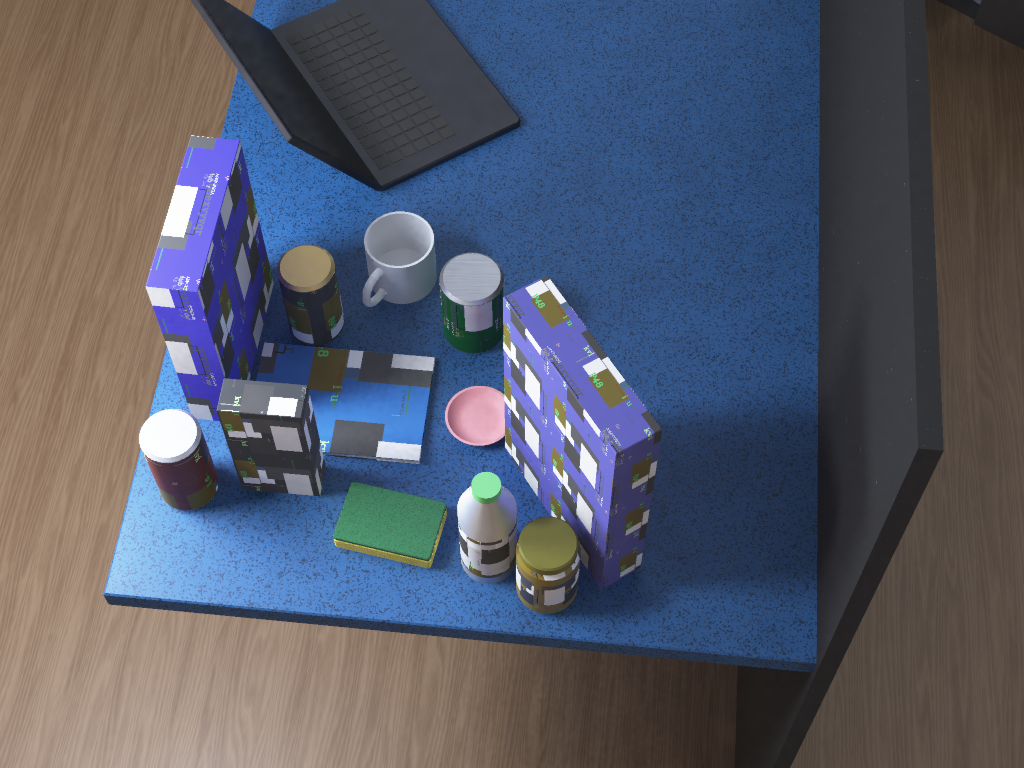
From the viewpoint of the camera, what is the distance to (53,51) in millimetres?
3158

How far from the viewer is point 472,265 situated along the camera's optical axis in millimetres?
1801

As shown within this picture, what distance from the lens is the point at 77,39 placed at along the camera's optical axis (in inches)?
124.98

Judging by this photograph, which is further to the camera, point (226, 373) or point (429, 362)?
point (429, 362)

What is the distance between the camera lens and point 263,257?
1.855 m

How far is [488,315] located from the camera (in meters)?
1.804

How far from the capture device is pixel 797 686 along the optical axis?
5.899 feet

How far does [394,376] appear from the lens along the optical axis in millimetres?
1843

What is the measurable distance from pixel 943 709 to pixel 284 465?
1.247 metres

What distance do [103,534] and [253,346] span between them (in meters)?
0.892

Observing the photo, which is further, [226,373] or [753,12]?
[753,12]

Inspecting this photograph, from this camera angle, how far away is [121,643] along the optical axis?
2.509 m

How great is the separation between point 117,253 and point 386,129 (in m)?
1.042

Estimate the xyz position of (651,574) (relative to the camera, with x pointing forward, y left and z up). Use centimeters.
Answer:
(172.2, -15.3, -20.8)

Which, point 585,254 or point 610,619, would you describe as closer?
point 610,619

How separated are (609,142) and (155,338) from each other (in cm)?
110.8

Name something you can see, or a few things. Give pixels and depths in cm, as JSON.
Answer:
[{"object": "box", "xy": [211, 273], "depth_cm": 163.4}, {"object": "can", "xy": [311, 294], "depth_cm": 177.9}]

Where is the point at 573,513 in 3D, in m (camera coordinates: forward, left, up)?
(1.669, -0.065, -0.137)
